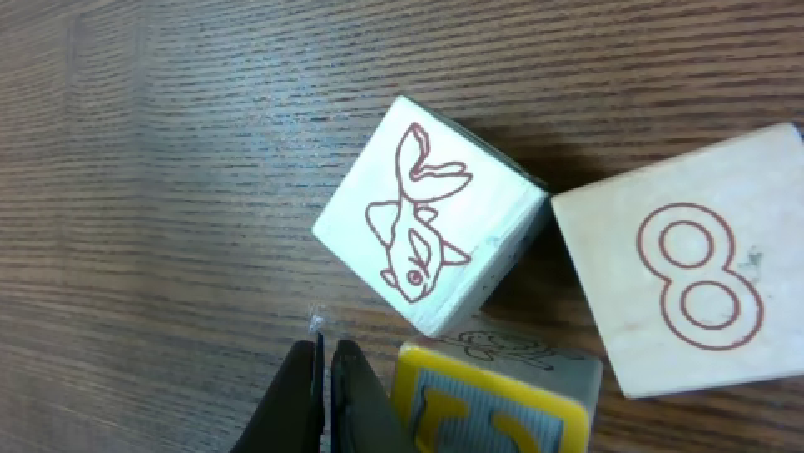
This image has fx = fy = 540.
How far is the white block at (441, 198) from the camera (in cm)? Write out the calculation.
True size ≈ 3.0 cm
Opposite edges: (376, 288), (483, 143)
Apparent size = √((483 - 376)² + (288 - 143)²) = 180 px
Depth = focal length × true size / apparent size = 540 × 3.0 / 180 = 9.0 cm
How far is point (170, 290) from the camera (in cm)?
15.6
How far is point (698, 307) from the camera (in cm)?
6.9
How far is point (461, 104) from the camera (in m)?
0.117
